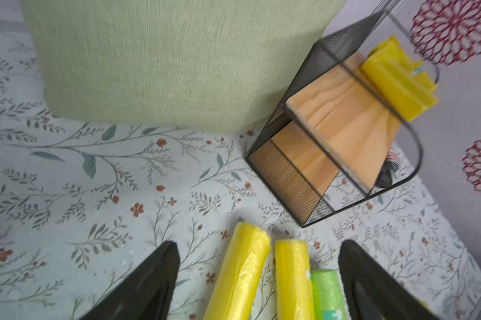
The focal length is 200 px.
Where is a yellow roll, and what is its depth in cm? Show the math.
Location: (248, 249)
Opposite edges: (220, 269), (258, 282)
Size in pixels = √((258 − 220)² + (282 − 269)²) = 40 px
Real size ≈ 5.3 cm
Depth = focal length × real size / size in pixels = 200 × 5.3 / 40 = 26.5 cm
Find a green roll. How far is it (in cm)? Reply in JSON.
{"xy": [328, 296], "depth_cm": 29.4}
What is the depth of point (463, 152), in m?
0.566
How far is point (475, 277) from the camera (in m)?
0.506
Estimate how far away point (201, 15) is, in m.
0.200
